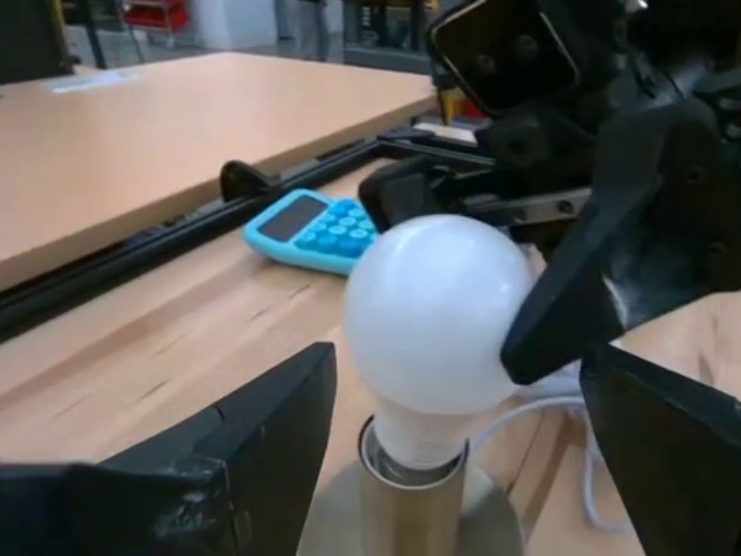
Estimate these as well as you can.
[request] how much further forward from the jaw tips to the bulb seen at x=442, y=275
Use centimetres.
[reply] 2.0 centimetres.
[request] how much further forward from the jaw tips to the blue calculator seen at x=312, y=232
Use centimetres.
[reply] 32.4 centimetres.
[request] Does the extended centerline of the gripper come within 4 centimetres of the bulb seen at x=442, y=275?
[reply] Yes.
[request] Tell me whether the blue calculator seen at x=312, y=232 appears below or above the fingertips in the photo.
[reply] Above.
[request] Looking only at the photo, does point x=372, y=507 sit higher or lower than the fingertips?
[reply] Lower.
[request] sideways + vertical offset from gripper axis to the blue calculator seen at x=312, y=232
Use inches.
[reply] Left by 4.0 inches, down by 2.0 inches.
